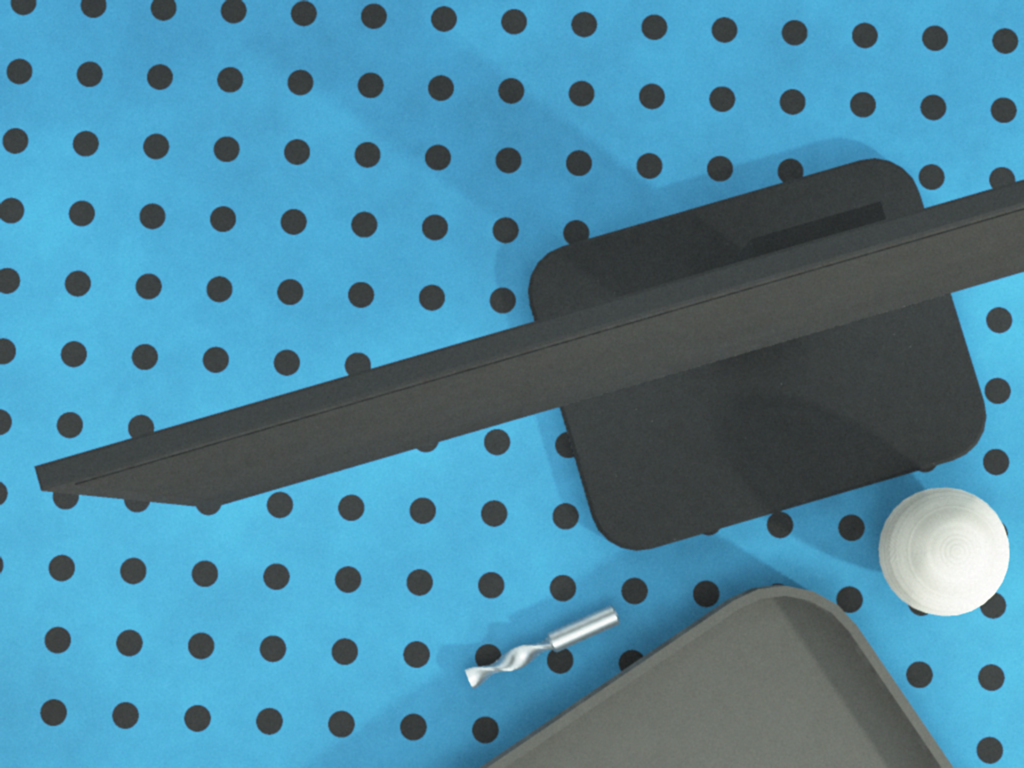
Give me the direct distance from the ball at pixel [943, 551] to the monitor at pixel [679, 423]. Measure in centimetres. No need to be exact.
16
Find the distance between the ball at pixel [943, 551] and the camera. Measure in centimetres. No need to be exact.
103
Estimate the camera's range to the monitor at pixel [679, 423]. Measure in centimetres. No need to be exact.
109
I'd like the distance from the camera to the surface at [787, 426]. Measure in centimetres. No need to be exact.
109
